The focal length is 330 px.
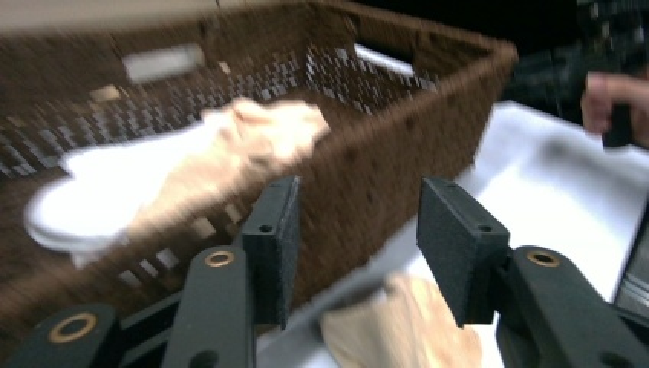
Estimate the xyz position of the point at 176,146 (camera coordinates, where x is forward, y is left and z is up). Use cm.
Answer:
(32.3, 14.5, 3.7)

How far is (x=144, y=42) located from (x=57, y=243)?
0.621 feet

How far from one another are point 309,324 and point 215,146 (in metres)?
0.184

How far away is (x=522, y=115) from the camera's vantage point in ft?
1.512

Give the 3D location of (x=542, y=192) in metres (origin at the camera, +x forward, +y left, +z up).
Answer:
(0.333, -0.220, -0.008)

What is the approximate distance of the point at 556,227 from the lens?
0.297 m

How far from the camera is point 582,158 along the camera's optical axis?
0.386 m

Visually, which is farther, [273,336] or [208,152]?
[208,152]

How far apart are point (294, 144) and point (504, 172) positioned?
0.227 meters

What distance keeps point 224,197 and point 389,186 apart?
0.124 meters

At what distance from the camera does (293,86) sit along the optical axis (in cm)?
45.5

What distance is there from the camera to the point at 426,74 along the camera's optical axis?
0.338 metres

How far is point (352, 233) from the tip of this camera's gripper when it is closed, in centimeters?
10.3

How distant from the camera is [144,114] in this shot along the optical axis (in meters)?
0.330

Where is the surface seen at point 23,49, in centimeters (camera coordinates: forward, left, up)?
(24.9, 22.7, 10.1)

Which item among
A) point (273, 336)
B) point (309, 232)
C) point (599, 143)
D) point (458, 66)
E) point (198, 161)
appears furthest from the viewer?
point (599, 143)

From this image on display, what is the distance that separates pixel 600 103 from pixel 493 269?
352 millimetres

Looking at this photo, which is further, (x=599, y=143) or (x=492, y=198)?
(x=599, y=143)

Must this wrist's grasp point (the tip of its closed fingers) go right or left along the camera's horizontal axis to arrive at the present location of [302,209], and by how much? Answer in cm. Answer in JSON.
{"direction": "left", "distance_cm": 2.0}

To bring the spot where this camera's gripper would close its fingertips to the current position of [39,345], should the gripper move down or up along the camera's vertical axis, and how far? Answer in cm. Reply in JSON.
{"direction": "down", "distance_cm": 1.7}

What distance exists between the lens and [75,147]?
30.2 cm

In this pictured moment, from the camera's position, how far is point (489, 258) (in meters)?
0.072

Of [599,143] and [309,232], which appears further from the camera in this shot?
[599,143]

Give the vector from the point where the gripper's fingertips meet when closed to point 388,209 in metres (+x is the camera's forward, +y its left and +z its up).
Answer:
(0.124, -0.035, -0.010)

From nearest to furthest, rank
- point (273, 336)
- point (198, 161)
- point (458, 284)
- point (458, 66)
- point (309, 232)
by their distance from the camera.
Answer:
point (458, 284)
point (309, 232)
point (273, 336)
point (198, 161)
point (458, 66)

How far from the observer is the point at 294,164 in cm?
14.0

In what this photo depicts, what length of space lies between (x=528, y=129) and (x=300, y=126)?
30.4 cm
